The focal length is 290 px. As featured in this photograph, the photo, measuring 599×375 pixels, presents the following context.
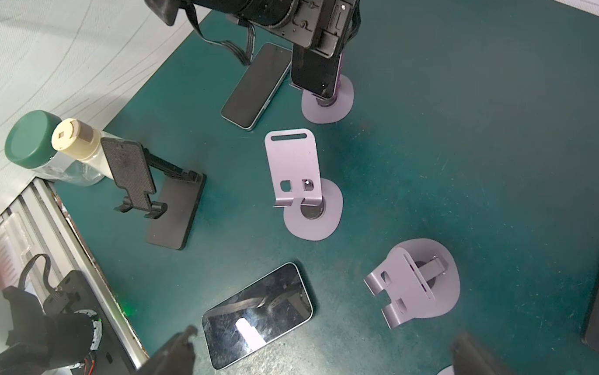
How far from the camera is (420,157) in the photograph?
381 millimetres

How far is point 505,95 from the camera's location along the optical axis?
369 mm

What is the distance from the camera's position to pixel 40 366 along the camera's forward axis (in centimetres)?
35.8

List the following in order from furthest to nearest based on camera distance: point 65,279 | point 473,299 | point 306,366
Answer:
1. point 65,279
2. point 306,366
3. point 473,299

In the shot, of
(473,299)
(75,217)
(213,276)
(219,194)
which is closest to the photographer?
(473,299)

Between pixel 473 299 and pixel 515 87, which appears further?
pixel 515 87

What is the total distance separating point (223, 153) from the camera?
19.20 inches

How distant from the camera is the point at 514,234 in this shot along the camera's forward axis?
1.053 feet

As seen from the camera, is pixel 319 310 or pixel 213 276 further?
pixel 213 276

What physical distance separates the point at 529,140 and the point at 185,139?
1.679 ft

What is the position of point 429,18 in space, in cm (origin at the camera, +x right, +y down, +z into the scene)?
(20.4, -24.8, 44.0)

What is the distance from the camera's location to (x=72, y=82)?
55.5 centimetres

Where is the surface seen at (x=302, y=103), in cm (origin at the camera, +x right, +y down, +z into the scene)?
(0.7, -12.6, 46.7)

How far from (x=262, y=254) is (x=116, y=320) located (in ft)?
0.77

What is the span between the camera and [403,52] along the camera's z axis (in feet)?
1.44

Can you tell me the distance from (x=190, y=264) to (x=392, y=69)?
40.4cm

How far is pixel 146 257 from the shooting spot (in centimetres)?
47.5

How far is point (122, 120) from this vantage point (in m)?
0.59

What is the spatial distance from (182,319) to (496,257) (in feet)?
1.34

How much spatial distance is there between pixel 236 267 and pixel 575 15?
571mm

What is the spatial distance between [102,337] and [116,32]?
0.47m

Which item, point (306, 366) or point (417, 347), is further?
point (306, 366)

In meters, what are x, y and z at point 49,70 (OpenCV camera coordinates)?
(-0.416, -0.184, 0.524)
